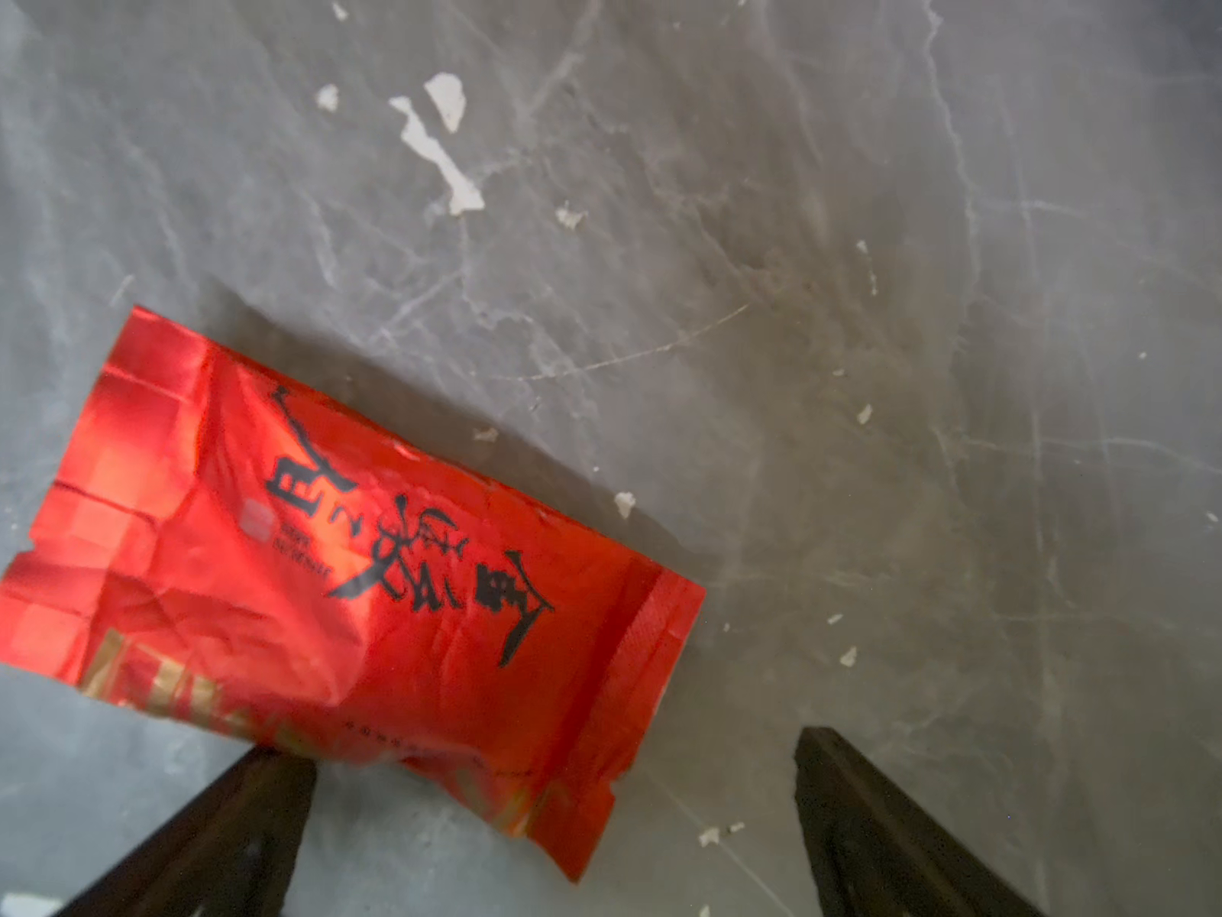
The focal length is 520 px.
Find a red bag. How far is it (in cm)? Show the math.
Pixel: (278, 581)
Opposite edges: (56, 480), (642, 738)
Apparent size = √((642 - 56)² + (738 - 480)²) = 640 px
Actual size ≈ 10.0 cm
Depth = focal length · actual size / apparent size = 520 · 10.0 / 640 = 8.1 cm
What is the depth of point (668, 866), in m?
0.11
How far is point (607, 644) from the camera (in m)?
0.09
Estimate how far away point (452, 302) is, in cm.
10.1
